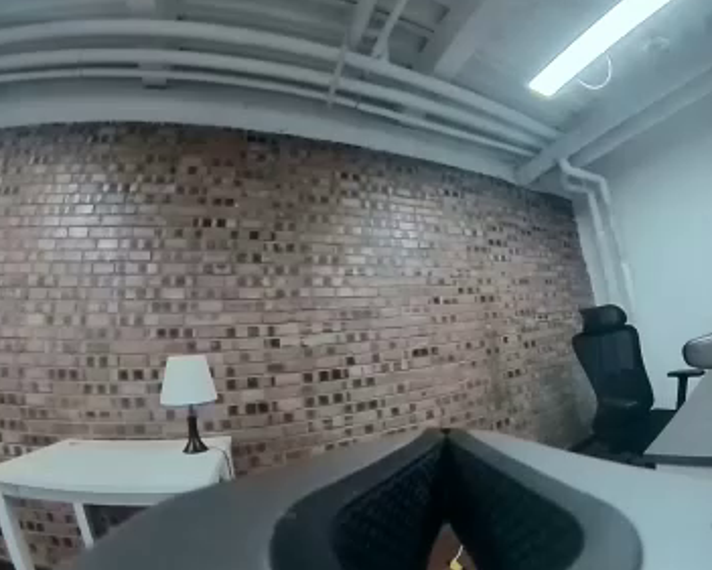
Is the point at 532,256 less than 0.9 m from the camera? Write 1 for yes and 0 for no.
0
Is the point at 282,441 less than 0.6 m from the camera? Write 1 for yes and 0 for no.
0
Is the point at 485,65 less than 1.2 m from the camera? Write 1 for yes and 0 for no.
0
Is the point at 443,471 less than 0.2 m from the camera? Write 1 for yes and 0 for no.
1
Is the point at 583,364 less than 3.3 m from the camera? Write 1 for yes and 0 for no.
1
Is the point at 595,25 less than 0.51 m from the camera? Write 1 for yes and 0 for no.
0
